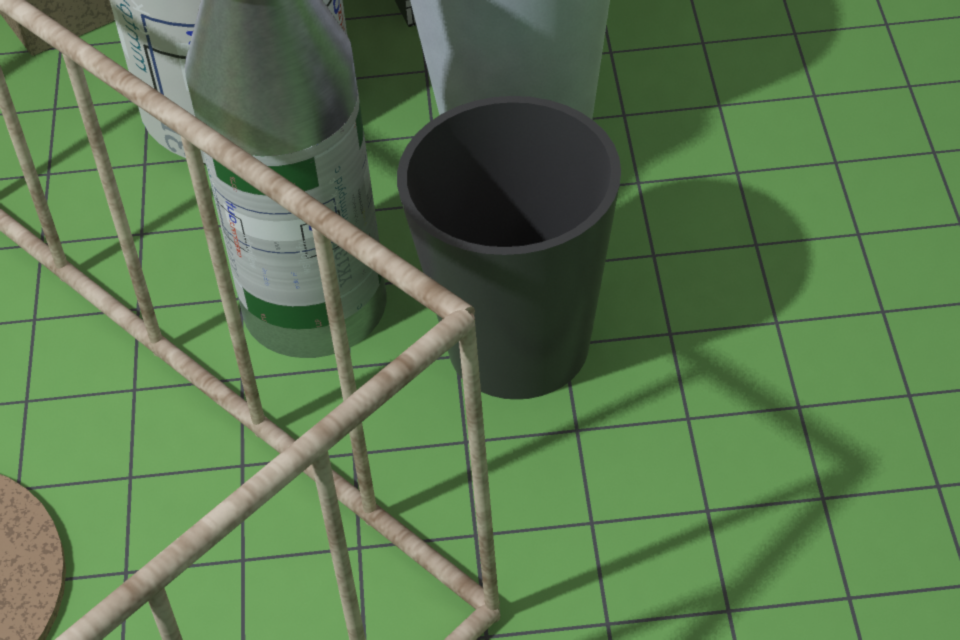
- For this image, is point (524,323) less than 400mm away from the camera?
A) No
B) Yes
- A
- For this image, is the cup at pixel (514,200) less than 300mm away from the camera?
A) Yes
B) No
- B
- For this image, is point (842,223) less than 320mm away from the camera?
A) No
B) Yes
- A
- For this image, is point (771,462) less than 200mm away from the camera?
A) No
B) Yes
- A
- For this image, is point (352,15) less than 1000mm away from the camera?
A) No
B) Yes
- B
